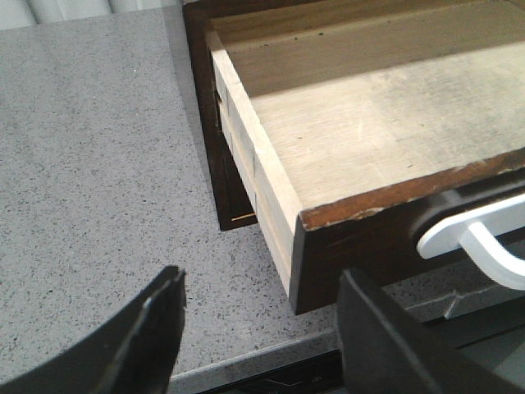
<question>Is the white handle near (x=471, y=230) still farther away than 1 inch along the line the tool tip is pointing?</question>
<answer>Yes</answer>
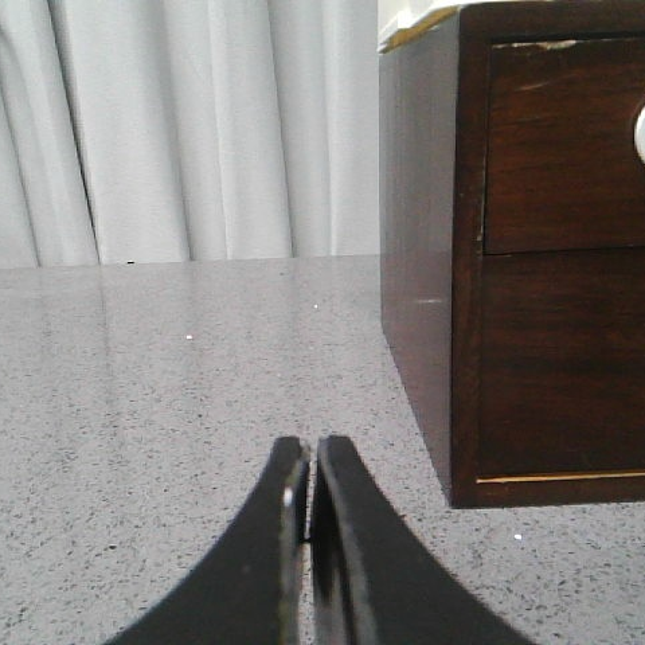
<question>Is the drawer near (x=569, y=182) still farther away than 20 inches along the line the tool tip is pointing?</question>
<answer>No</answer>
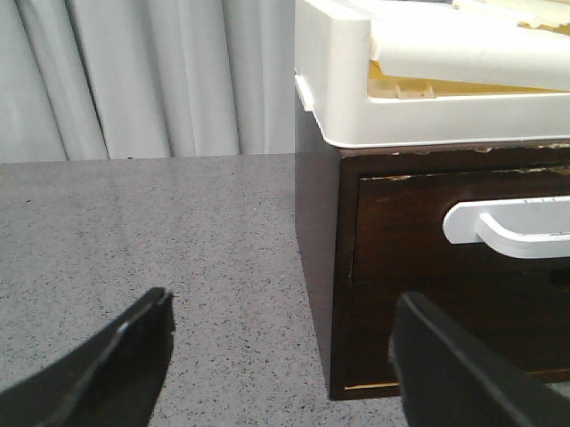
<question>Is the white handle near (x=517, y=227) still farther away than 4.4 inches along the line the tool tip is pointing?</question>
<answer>Yes</answer>
